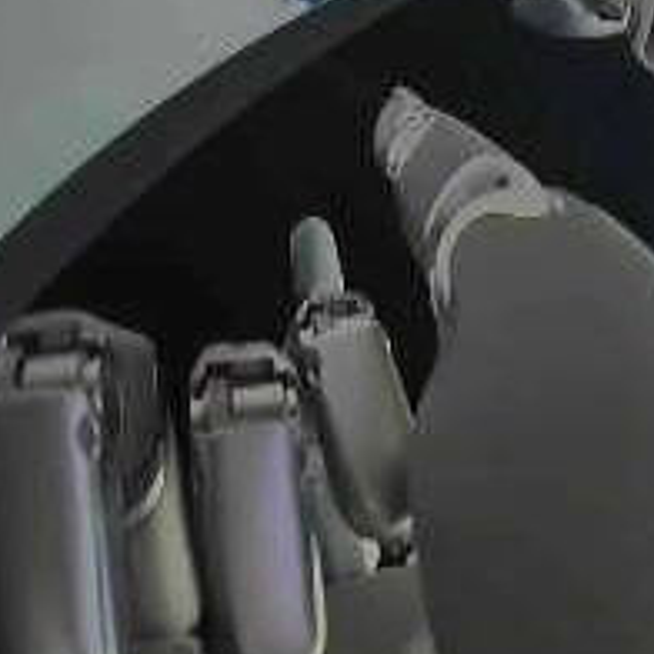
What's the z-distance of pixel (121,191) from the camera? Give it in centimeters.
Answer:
Depth: 29.6 centimeters.
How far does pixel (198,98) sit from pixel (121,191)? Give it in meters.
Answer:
Approximately 0.072 meters.
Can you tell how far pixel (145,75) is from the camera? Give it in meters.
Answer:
0.224 meters or so.
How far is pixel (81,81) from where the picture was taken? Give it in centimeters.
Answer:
About 18.5 centimeters.
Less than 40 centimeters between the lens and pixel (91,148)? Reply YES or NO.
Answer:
YES
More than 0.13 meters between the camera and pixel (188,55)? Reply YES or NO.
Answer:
YES
